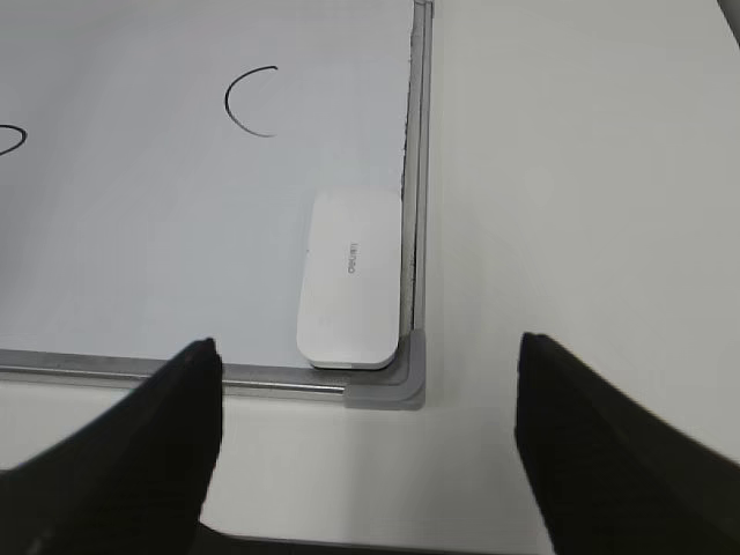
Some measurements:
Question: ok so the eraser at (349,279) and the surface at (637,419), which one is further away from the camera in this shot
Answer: eraser at (349,279)

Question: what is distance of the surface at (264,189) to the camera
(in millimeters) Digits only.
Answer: 435

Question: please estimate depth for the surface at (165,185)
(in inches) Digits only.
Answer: 17

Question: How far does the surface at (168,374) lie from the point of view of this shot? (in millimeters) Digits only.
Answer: 100

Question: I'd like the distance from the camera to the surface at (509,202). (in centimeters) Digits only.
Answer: 43

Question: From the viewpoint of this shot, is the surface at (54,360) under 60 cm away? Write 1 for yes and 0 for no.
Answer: 1

